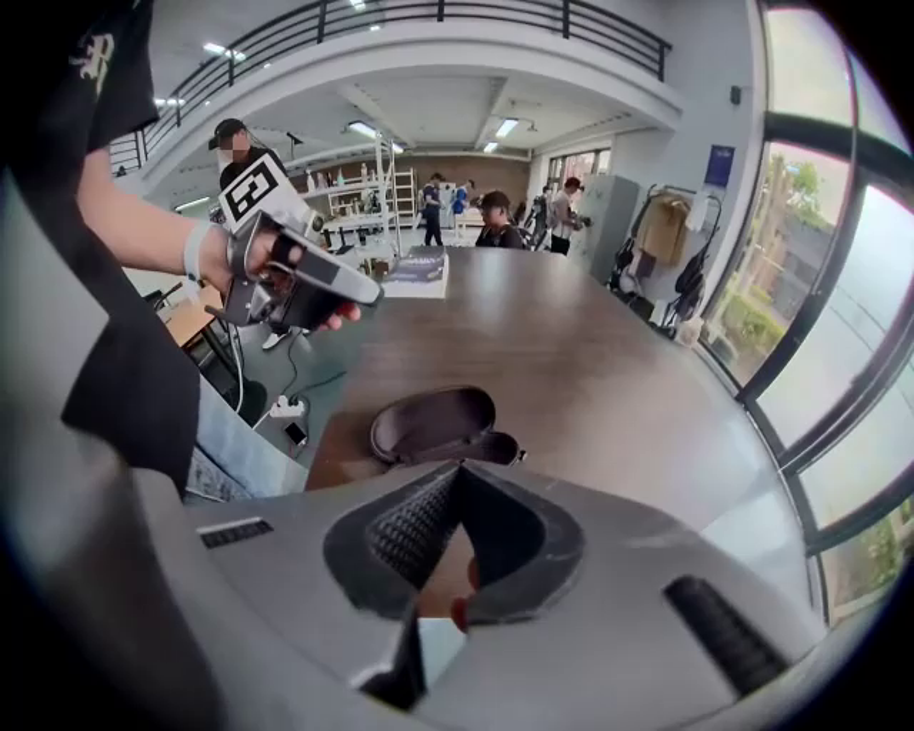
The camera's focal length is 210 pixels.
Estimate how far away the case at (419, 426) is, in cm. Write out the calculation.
True span: about 16.3 cm
Endpoints: (370, 427), (493, 425)
Span in pixels = sqrt((493 - 370)^2 + (427 - 425)^2) = 123 px
Distance from the camera = focal length * true span / span in pixels = 210 * 16.3 / 123 = 27.8 cm
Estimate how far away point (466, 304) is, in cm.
56.7
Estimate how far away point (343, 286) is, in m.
0.171
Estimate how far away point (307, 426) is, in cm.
110.2
